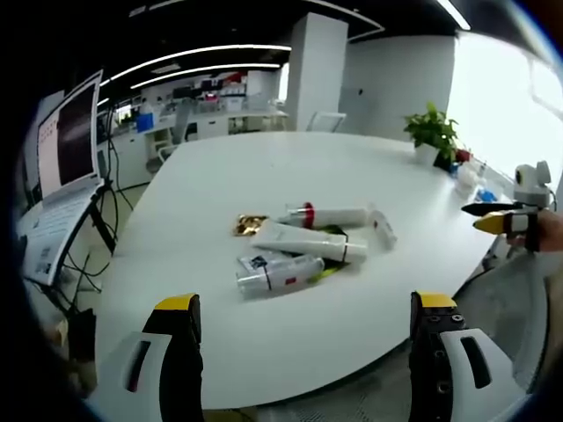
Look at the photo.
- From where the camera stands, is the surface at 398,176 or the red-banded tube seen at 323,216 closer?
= red-banded tube seen at 323,216
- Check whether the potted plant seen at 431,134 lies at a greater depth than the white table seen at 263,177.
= yes
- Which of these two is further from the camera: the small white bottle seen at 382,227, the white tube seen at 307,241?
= small white bottle
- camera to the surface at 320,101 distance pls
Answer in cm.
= 253.2
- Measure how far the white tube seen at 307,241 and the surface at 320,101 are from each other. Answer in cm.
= 292.0
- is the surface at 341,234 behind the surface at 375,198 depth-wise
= no
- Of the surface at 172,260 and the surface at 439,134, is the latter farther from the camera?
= yes
